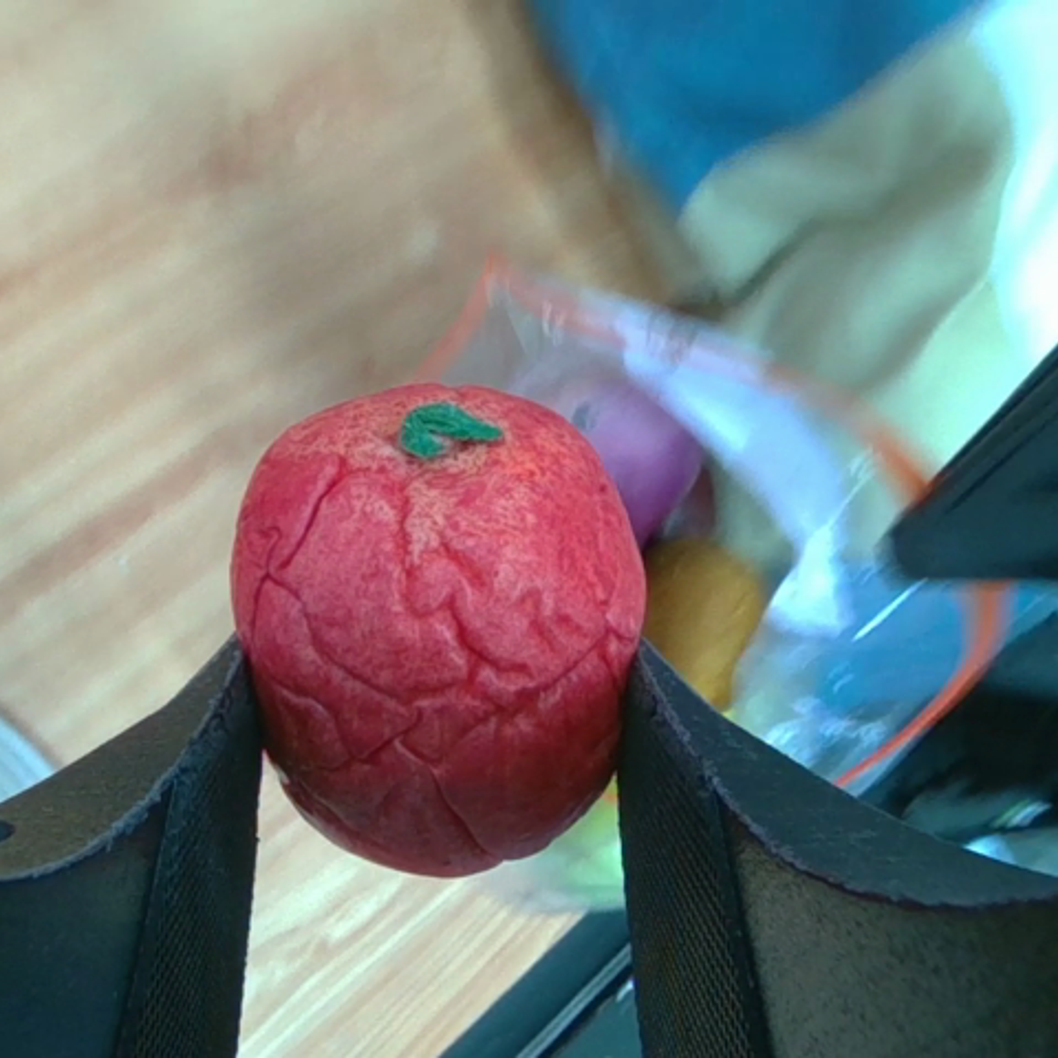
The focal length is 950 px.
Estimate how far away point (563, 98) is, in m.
0.450
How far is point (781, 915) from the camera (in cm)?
7.2
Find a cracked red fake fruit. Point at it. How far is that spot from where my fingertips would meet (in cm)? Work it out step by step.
Where the fingertips would meet: pixel (448, 656), depth ≈ 14.9 cm
Cracked red fake fruit: pixel (437, 563), depth ≈ 11.7 cm
Ahead = object depth - fingertip depth = 11.7 - 14.9 = -3.2 cm
Right of the fingertips ≈ -0.1 cm
Down from the fingertips ≈ -1.5 cm
Straight-line distance = sqrt(ahead^2 + right^2 + down^2) = sqrt((-3.2)^2 + (-0.1)^2 + (-1.5)^2) = 3.5 cm
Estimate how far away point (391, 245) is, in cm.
41.9
